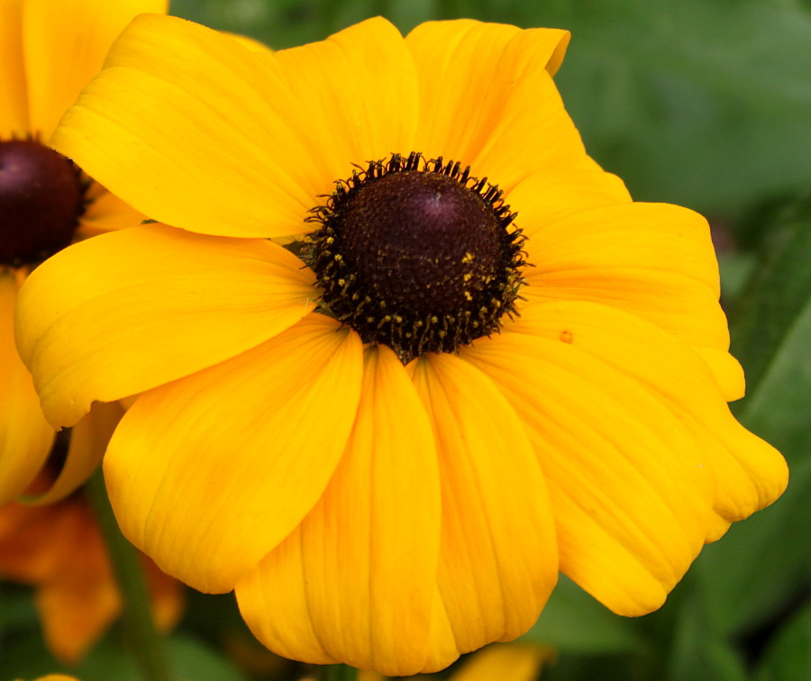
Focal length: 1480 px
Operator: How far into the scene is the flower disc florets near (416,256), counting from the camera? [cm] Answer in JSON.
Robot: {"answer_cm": 14.5}
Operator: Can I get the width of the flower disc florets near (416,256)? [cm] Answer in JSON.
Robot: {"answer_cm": 2.2}
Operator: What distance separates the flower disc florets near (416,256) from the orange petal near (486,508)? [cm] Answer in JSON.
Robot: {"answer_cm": 2.6}
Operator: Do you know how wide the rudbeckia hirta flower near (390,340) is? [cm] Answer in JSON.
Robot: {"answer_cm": 7.4}
